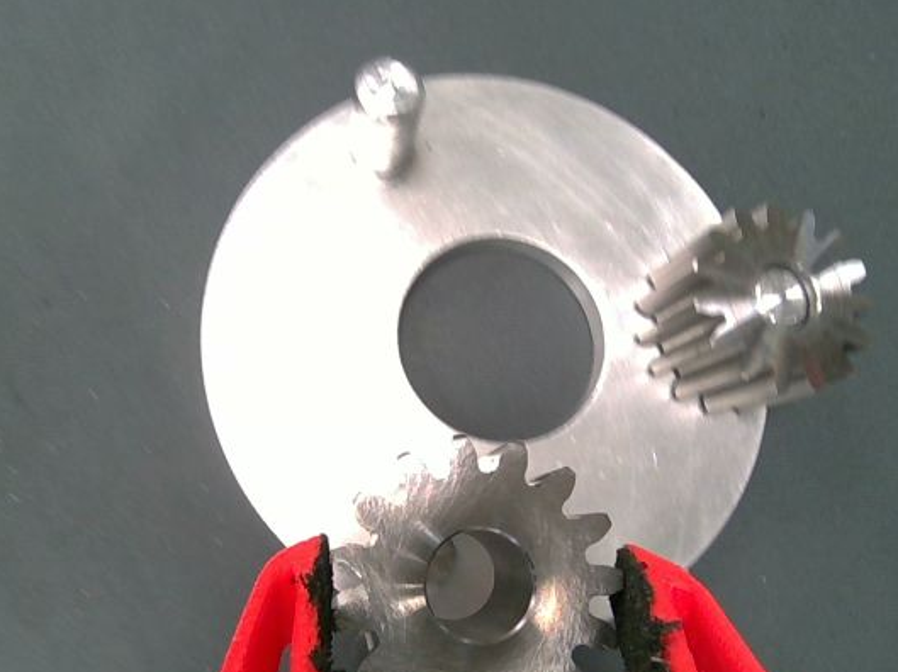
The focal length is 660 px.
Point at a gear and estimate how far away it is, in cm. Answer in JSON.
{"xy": [484, 657], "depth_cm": 8.8}
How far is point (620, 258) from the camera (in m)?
0.162
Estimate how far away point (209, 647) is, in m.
0.139
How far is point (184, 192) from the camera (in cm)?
15.5
